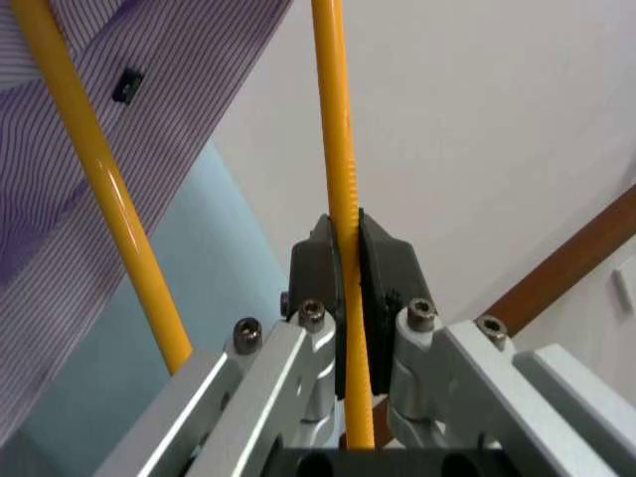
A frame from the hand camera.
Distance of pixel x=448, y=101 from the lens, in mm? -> about 527 mm
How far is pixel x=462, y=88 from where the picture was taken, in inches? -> about 20.7 in
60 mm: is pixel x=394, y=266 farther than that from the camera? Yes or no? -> yes
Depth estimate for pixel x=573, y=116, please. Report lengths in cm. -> about 54.4 cm
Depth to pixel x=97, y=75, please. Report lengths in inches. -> about 5.5 in
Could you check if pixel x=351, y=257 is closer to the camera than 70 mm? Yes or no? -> no
